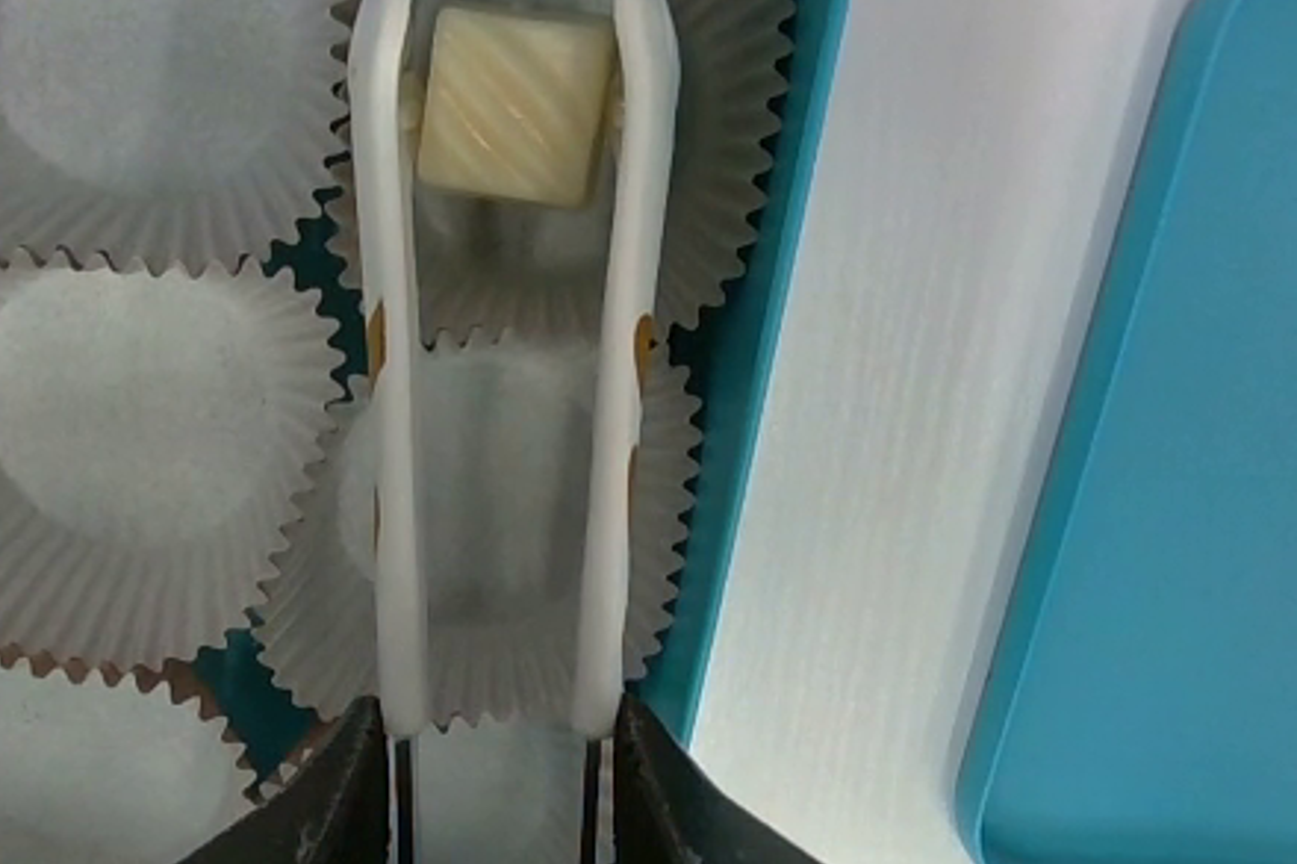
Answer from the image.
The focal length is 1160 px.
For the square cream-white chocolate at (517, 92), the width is 2.2 cm.
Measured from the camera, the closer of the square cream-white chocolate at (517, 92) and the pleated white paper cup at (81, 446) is the square cream-white chocolate.
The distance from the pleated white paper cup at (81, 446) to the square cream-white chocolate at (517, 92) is 8.3 cm.
